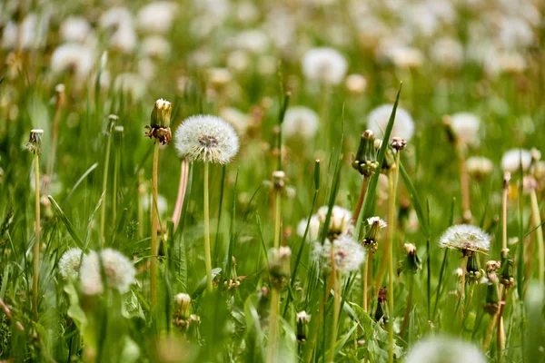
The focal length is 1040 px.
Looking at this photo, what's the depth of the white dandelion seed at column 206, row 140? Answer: 24.8 inches
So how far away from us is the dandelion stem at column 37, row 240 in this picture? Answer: 23.4 inches
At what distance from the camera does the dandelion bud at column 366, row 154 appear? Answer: 24.3 inches
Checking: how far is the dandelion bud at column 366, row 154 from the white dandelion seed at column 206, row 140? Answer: 3.8 inches
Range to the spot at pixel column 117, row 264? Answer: 21.9 inches
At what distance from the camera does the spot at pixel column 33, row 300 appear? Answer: 24.2 inches
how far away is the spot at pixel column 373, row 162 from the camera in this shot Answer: 24.3 inches
